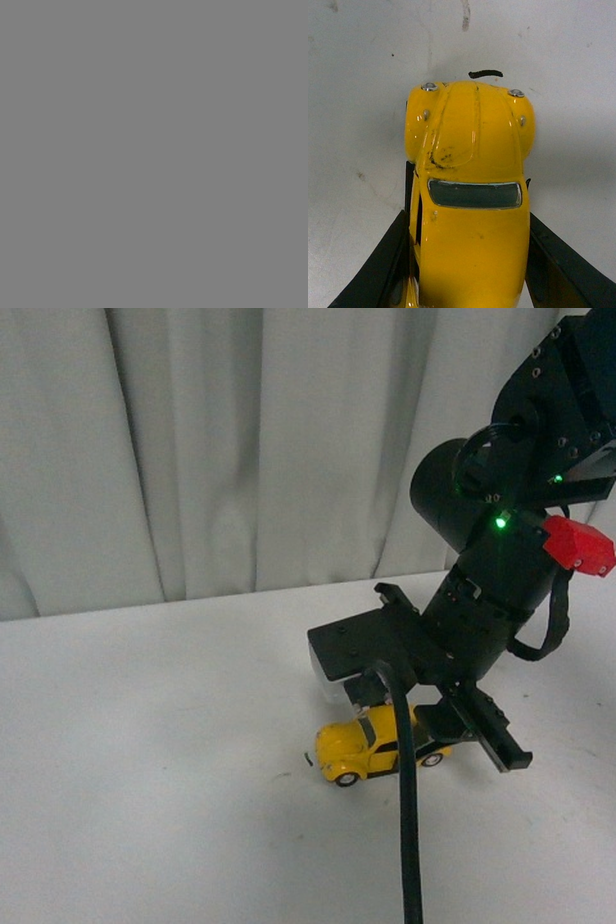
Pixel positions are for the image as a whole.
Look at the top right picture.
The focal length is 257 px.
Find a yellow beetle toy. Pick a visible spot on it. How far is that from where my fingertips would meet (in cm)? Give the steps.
Where the fingertips would meet: at (449, 214), depth ≈ 10.0 cm
Yellow beetle toy: at (471, 193), depth ≈ 7.8 cm
Ahead = object depth − fingertip depth = 7.8 − 10.0 = -2.2 cm
Right of the fingertips ≈ 0.5 cm
Down from the fingertips ≈ -1.1 cm
Straight-line distance = √(ahead² + right² + down²) = √((-2.2)² + 0.5² + (-1.1)²) = 2.5 cm
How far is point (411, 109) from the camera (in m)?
0.084
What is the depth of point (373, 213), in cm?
11.1
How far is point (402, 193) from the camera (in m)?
0.111
